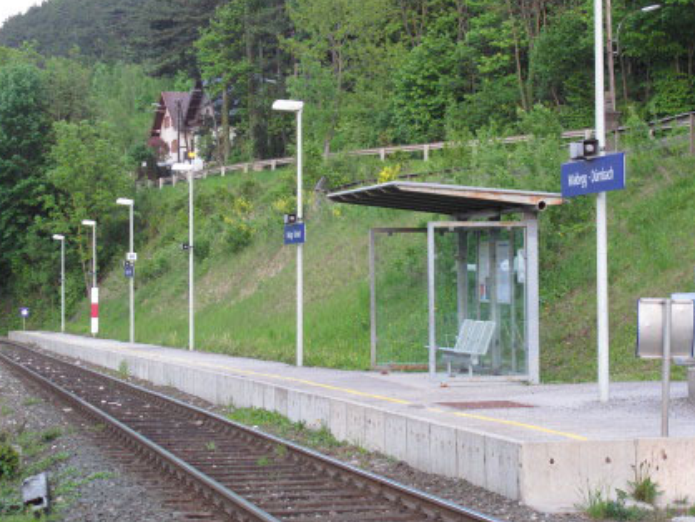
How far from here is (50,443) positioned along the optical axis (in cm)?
1707

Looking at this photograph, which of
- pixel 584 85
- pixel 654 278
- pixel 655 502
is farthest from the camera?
pixel 584 85

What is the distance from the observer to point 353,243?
37.8 meters

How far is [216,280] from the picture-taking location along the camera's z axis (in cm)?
4800

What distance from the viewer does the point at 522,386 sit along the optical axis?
56.7 feet

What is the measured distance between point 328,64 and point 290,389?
1886 inches

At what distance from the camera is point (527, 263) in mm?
16982

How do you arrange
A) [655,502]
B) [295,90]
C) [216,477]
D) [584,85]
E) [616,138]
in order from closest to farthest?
[655,502], [216,477], [616,138], [584,85], [295,90]

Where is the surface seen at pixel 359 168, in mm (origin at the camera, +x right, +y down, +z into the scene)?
(512, -3793, 45640)

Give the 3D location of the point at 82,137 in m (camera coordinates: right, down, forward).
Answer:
(-16.89, -7.89, 70.69)

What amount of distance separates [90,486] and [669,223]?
15027 millimetres

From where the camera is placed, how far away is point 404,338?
26.0 m

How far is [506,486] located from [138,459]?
228 inches

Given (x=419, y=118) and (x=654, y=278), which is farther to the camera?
(x=419, y=118)

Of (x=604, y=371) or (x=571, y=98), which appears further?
(x=571, y=98)

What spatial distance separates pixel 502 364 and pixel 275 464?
568cm

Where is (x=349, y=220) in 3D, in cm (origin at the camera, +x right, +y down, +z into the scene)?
(9, -147, 4004)

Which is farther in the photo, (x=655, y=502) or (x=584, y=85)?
(x=584, y=85)

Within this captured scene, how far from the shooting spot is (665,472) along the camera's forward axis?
10204mm

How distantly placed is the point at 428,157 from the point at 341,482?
3221cm

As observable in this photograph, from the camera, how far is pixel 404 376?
19.9 m

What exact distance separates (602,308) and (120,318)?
46423 mm

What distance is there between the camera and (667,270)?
2188 centimetres
